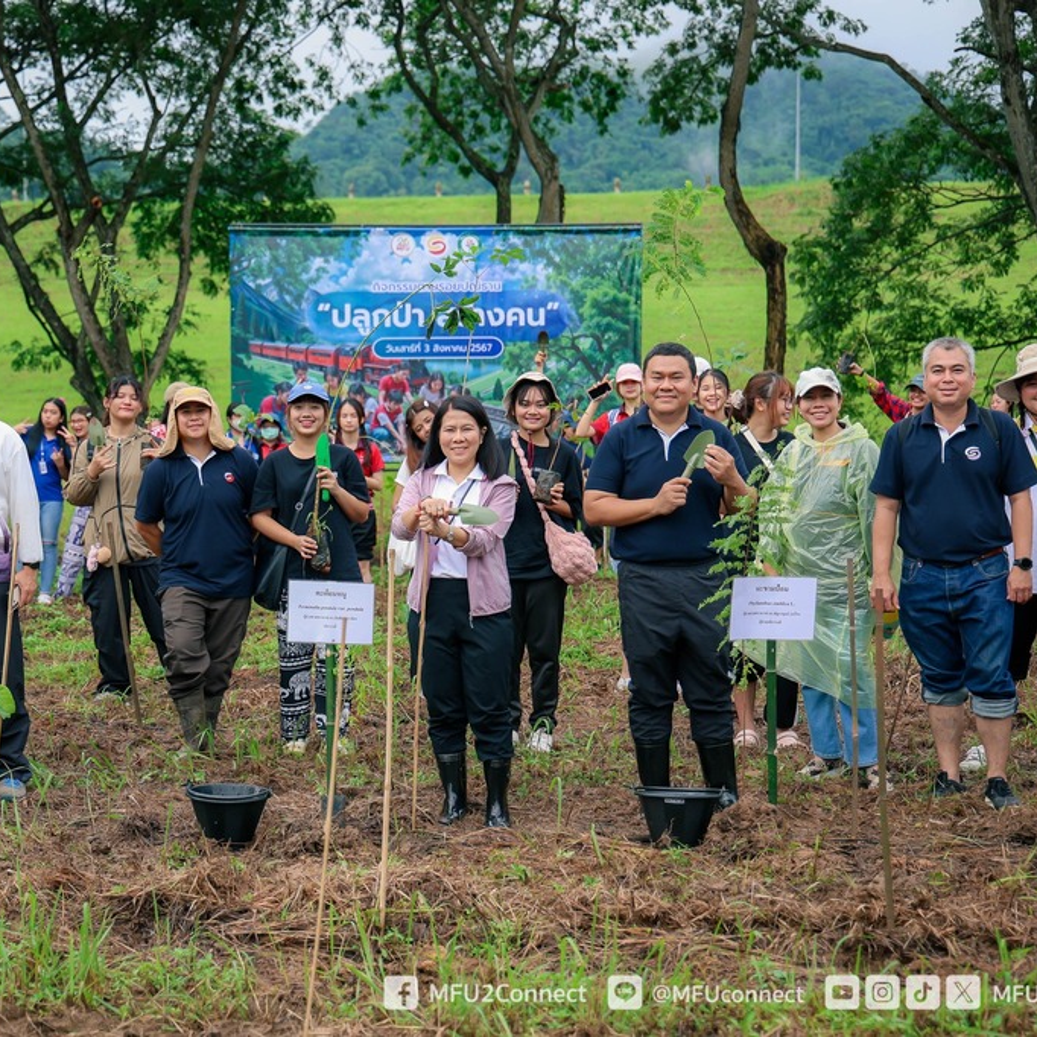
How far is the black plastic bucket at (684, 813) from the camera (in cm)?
549.6
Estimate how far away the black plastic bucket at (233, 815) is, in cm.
563.7
